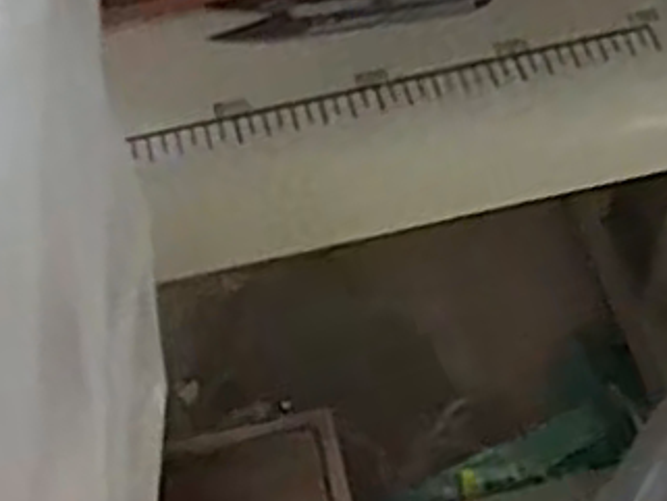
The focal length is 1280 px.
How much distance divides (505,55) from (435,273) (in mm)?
758

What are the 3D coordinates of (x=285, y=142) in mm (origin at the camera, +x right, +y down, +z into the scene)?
(-17, -38, 446)

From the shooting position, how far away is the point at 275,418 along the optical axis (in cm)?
102.1

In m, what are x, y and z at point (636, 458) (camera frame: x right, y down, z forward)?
(0.236, 0.162, 1.000)

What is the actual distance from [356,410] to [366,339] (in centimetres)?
6.8

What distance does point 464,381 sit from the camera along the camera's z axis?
3.980ft

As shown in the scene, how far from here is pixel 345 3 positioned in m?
0.48

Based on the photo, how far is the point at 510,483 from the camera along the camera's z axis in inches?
43.91

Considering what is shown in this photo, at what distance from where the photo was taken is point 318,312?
1217 mm

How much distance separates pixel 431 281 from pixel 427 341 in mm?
57

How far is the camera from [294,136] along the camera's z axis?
1.466 feet

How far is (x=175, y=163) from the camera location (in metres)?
0.44

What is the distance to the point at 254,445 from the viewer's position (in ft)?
3.33

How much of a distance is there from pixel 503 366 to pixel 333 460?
0.25 metres

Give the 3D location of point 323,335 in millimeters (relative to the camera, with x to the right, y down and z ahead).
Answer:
(-10, 81, 1215)

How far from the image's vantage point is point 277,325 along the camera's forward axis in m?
1.21
